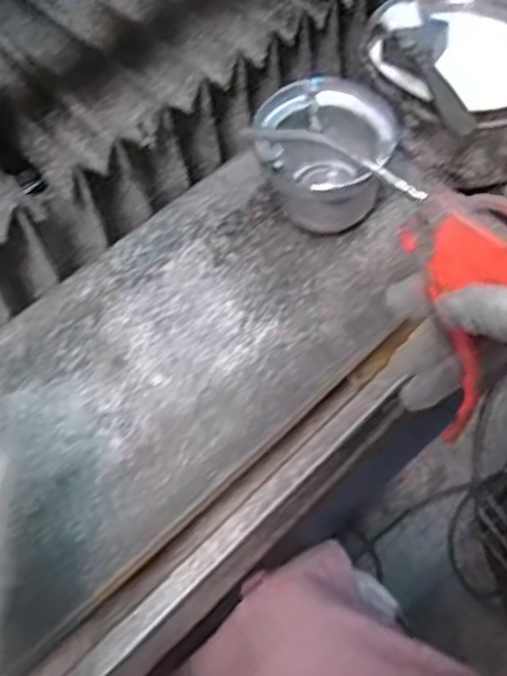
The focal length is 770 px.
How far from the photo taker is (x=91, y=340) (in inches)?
20.48

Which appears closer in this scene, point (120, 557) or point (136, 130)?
point (120, 557)

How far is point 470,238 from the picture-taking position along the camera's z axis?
1.010 ft

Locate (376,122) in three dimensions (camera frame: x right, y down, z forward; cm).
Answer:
(8.2, -14.3, 49.5)

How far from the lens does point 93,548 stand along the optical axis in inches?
18.15

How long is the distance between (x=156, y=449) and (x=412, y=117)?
28.8 cm

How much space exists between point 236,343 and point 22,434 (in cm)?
14.2

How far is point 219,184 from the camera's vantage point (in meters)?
0.566

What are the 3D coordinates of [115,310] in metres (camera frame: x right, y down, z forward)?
(-0.092, -0.020, 0.527)

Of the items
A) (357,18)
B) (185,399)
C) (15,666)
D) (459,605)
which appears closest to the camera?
(15,666)

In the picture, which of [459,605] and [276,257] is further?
[459,605]

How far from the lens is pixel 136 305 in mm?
527

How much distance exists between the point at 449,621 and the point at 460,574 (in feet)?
0.197

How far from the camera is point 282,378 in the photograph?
49.5cm

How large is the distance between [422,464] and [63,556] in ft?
2.479

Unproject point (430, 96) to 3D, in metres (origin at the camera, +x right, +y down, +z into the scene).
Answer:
(0.123, -0.167, 0.510)

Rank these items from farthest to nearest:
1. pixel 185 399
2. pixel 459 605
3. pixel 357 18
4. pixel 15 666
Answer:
pixel 459 605 > pixel 357 18 > pixel 185 399 > pixel 15 666

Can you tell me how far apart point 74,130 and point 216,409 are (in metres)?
0.210

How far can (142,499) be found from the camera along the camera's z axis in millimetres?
472

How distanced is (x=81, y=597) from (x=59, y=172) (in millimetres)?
252

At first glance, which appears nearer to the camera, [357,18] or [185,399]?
[185,399]

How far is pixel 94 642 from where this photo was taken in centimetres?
48.1

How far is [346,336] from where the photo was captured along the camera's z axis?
50.4cm
